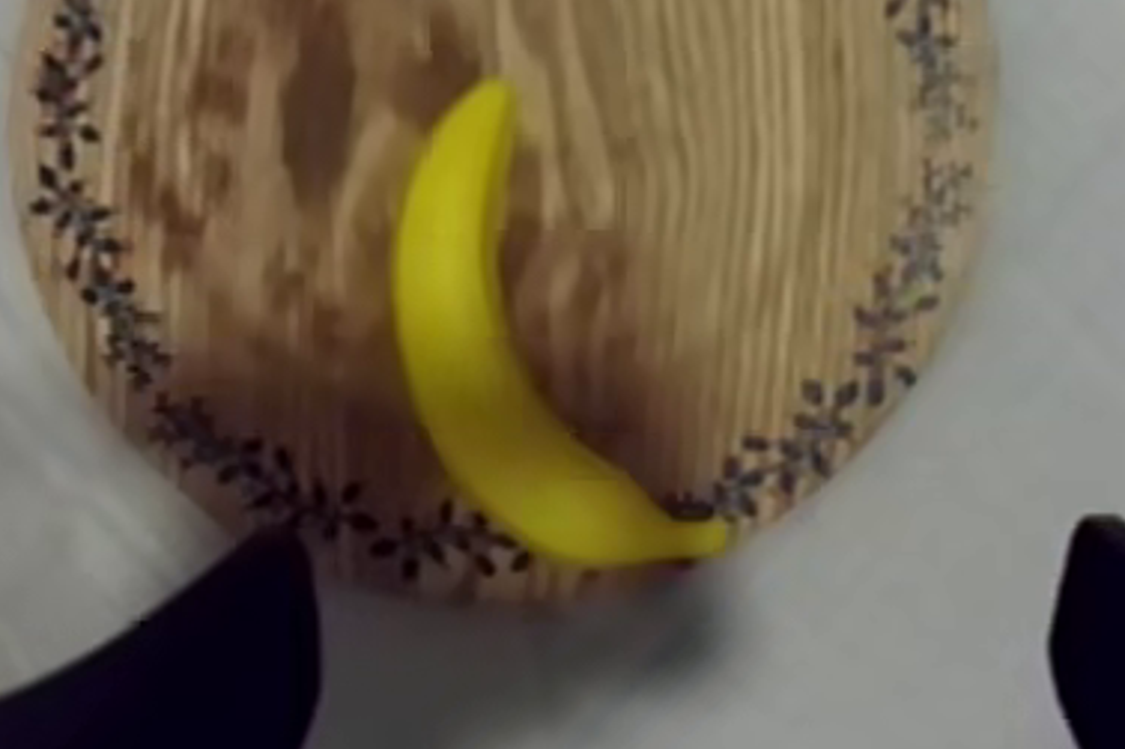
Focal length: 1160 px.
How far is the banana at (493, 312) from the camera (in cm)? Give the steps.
Actual size ≈ 13.9 cm
Opposite edges: (416, 158), (622, 569)
Size in the image = √((622 - 416)² + (569 - 158)²) = 460 px
Distance = focal length × actual size / size in the image = 1160 × 13.9 / 460 = 35.1 cm
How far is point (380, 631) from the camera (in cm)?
35.5
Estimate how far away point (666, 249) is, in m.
0.36
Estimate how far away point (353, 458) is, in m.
0.35
